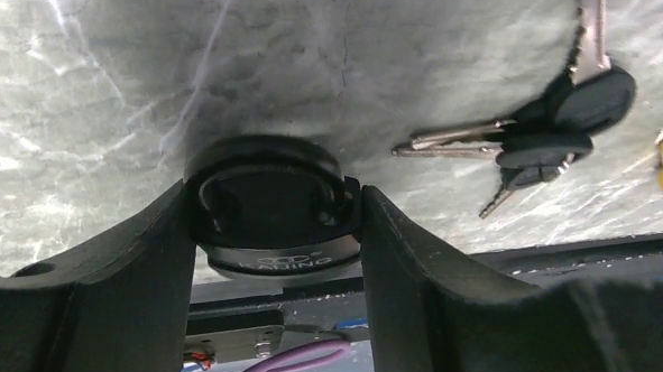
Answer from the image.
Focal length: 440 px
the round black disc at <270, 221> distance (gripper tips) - 1.4 cm
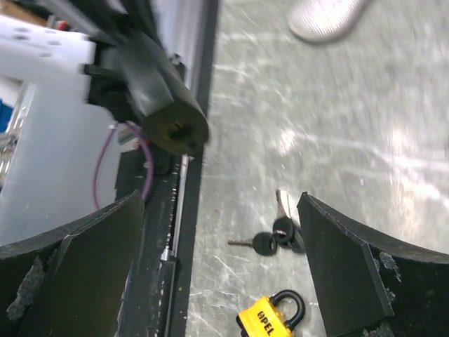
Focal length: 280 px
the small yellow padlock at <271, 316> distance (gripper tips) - 18.1 cm
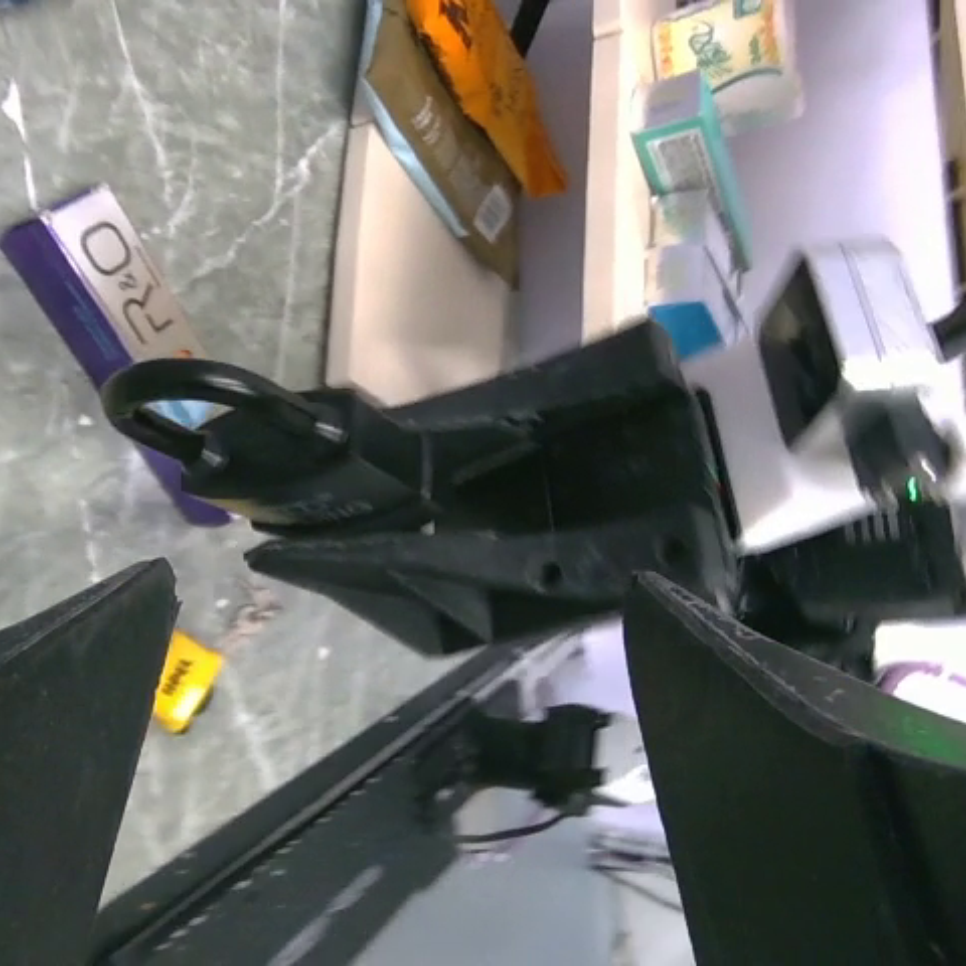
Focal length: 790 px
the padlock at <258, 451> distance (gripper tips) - 5.7 cm
